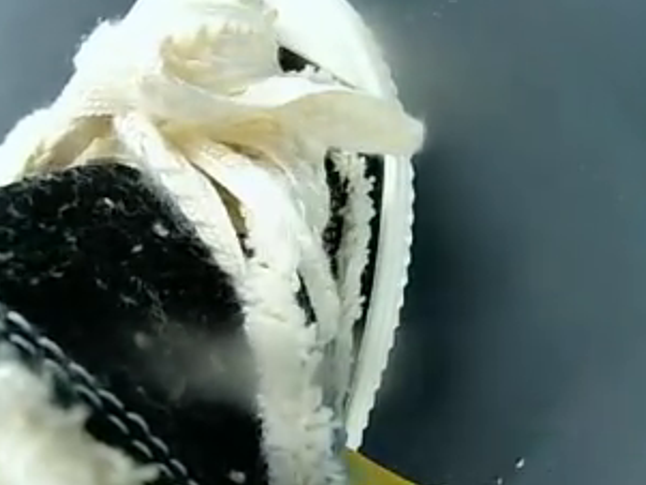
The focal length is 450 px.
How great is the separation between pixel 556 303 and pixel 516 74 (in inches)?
4.45

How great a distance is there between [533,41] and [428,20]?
0.184 ft

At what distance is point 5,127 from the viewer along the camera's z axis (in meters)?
0.201

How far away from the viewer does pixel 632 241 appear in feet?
0.634

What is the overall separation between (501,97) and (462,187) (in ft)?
0.167

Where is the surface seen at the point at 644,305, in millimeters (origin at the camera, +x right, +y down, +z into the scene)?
(167, 29, 191)

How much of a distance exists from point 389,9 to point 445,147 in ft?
0.247

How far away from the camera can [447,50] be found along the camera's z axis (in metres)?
0.200

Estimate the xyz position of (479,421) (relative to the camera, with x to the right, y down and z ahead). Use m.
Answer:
(0.073, 0.082, 0.190)

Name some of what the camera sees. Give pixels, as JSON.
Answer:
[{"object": "shoe", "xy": [149, 314]}]

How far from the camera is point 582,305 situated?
0.192 m

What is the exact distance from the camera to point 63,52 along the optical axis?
203 millimetres

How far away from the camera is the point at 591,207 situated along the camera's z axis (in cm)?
19.4

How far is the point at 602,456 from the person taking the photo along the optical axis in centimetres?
18.6

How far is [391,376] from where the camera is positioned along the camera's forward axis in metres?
0.192
